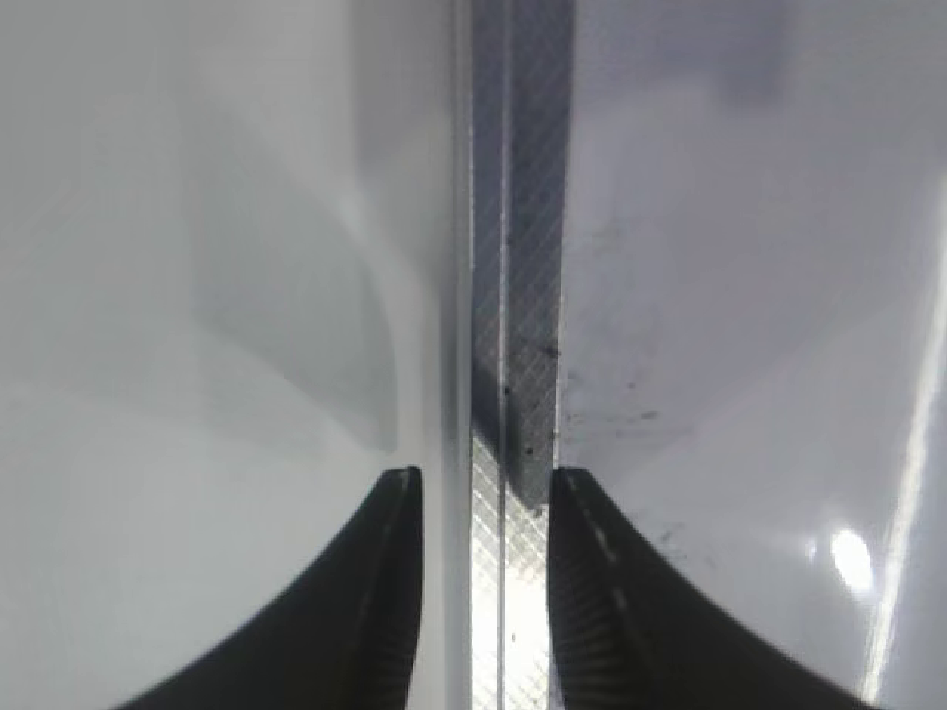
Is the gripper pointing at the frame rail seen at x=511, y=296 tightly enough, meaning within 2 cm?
No.
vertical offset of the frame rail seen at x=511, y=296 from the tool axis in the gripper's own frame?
Up: 3.5 cm.
